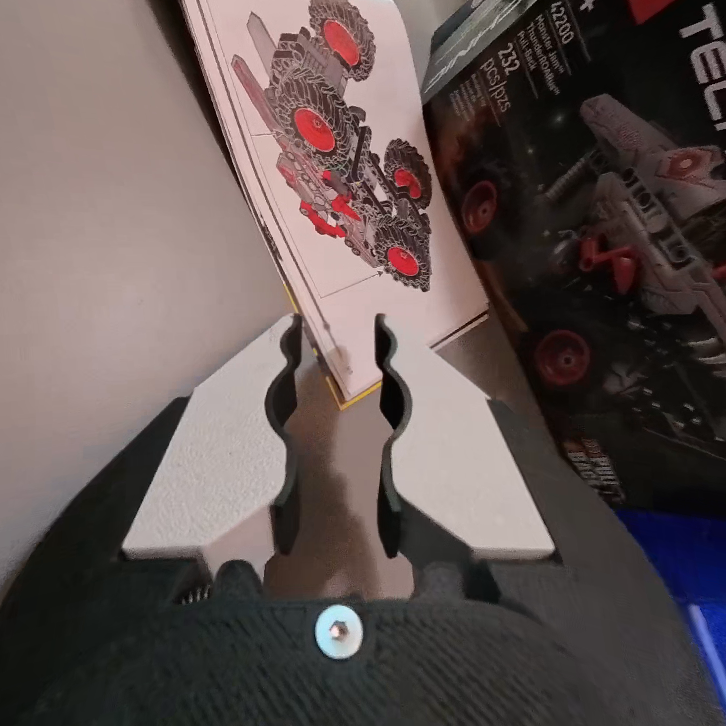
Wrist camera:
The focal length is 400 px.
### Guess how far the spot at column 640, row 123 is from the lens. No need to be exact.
7 inches

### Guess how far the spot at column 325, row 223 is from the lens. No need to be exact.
7 inches

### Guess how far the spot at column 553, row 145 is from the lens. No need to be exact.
8 inches

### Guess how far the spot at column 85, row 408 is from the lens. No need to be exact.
4 inches

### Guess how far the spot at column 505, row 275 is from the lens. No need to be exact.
9 inches

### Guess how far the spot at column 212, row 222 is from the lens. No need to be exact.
6 inches

